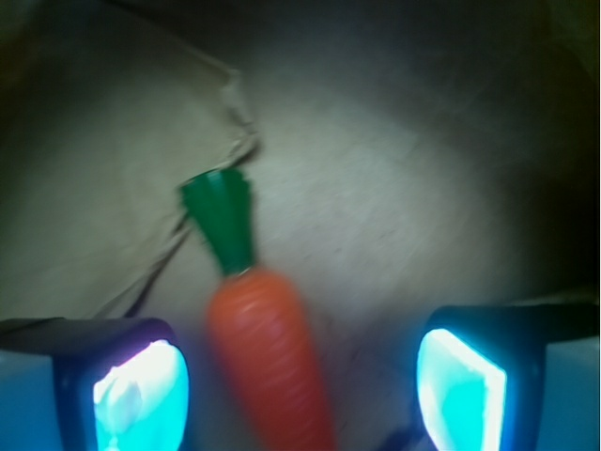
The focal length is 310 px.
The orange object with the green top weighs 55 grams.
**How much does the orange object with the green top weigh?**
It weighs 55 grams.

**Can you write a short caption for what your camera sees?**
A toy-like vegetable lies on a pale surface near a strand of string, with glowing gripper fingers on either side.

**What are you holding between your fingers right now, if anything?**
Nothing, as far as I can see

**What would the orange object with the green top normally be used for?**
It looks like a toy carrot, which is normally used for pretend play.

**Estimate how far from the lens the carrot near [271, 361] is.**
8.6 cm

